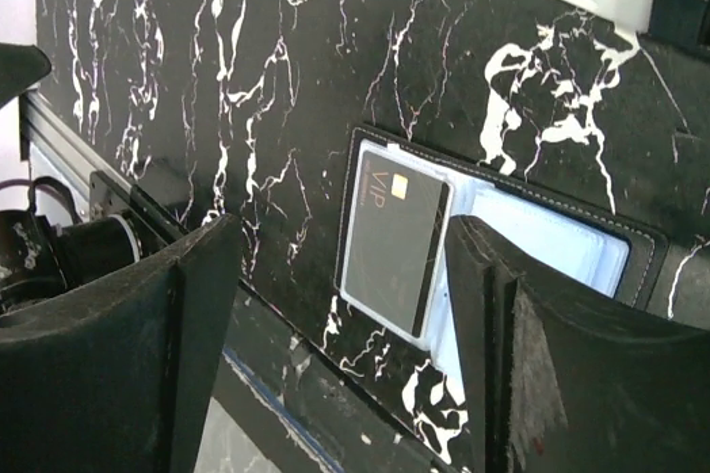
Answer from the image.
In gripper-forward terms, how far away is the bifold card holder near (405, 189) from the tips in centimetres? No need to be exact. Answer: It's 7 centimetres.
Should the TCP slide left or right to align with the bifold card holder near (405, 189)? Answer: The answer is right.
